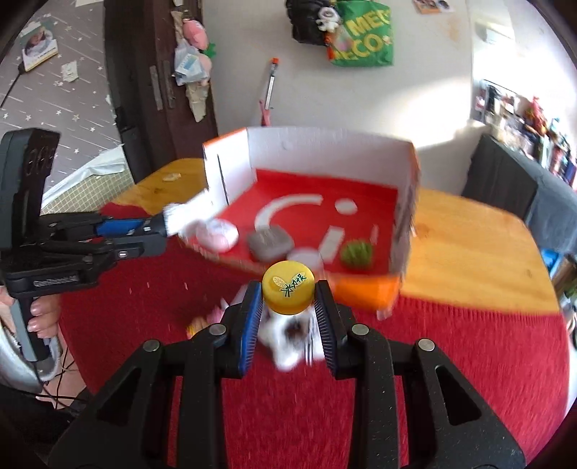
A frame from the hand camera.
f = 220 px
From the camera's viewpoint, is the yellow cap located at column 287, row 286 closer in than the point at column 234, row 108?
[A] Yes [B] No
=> A
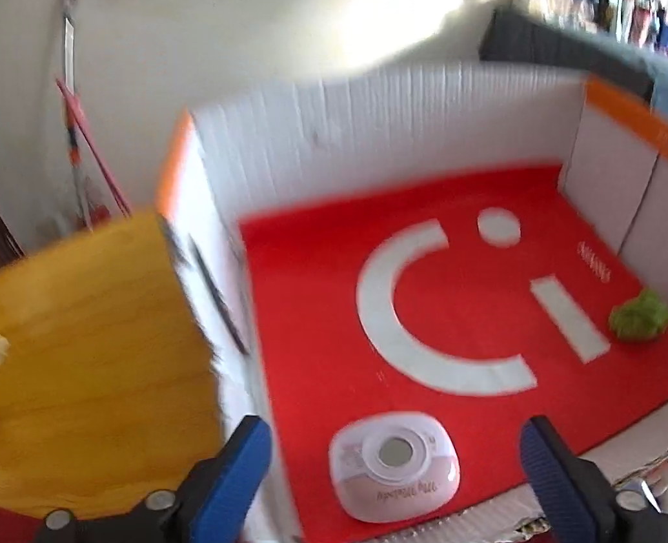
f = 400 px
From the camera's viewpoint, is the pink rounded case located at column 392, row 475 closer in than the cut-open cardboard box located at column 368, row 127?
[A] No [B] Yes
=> B
